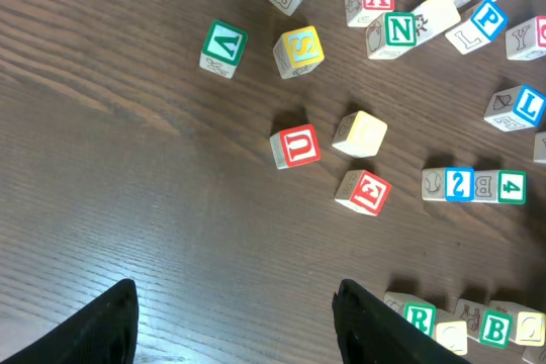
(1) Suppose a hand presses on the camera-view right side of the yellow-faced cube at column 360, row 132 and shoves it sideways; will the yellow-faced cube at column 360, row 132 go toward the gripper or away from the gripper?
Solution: toward the gripper
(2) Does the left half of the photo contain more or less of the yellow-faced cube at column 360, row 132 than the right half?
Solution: less
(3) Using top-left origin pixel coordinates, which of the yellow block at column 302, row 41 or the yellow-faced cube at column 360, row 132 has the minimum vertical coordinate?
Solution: the yellow block
